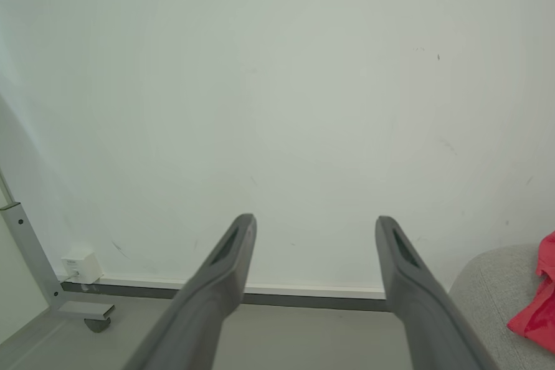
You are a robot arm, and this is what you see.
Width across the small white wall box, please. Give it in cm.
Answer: 9.6
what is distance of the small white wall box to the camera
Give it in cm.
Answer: 88.3
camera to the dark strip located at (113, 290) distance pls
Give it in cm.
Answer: 94.6
